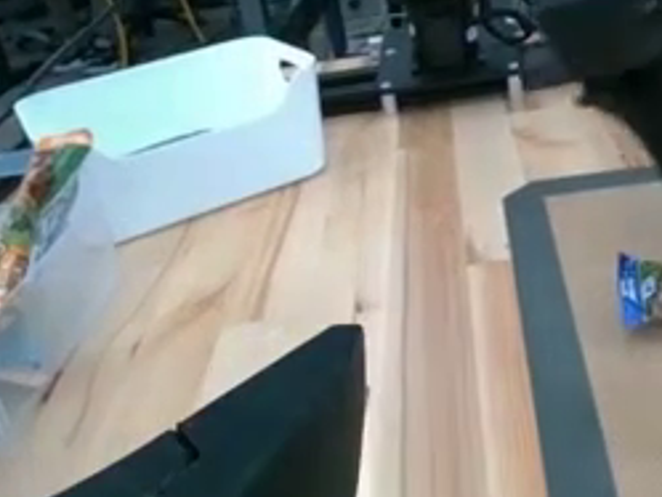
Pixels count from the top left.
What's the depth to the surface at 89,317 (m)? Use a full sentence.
Along the camera's viewing axis, the surface at 89,317 is 0.511 meters out.
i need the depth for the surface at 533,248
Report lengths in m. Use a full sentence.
Measured from the camera, the surface at 533,248 is 0.470 meters away.
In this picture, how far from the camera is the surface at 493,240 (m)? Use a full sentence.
Measured from the camera, the surface at 493,240 is 0.490 meters away.
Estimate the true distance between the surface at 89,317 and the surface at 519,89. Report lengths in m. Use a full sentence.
Between the surface at 89,317 and the surface at 519,89, the distance is 0.386 meters.
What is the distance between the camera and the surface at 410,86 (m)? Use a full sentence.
The surface at 410,86 lies at roughly 0.715 meters from the camera.
